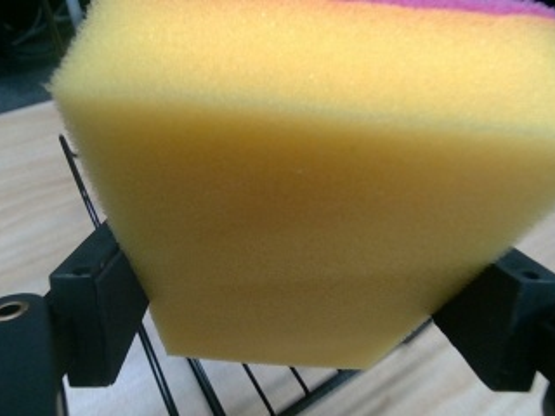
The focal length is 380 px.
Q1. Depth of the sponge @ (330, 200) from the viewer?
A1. 4.8 cm

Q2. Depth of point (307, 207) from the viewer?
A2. 5.0 cm

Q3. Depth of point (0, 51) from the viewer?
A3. 118.7 cm

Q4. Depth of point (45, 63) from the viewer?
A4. 142.6 cm

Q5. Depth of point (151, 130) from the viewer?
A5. 3.9 cm

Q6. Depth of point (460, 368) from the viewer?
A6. 21.3 cm

